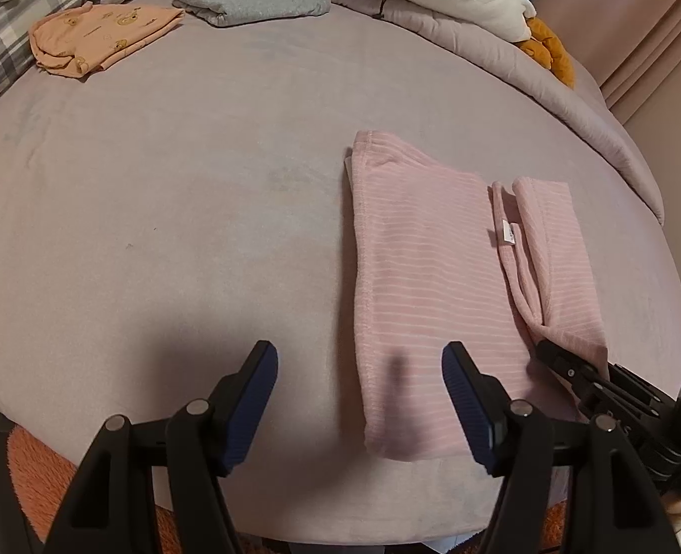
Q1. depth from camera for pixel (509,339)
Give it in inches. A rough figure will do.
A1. 8 in

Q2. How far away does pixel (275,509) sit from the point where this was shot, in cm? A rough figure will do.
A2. 13 cm

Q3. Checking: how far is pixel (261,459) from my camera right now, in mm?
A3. 137 mm

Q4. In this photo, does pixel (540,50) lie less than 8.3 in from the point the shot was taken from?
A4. no

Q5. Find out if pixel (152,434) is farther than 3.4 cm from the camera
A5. yes

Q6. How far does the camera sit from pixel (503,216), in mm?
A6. 254 mm

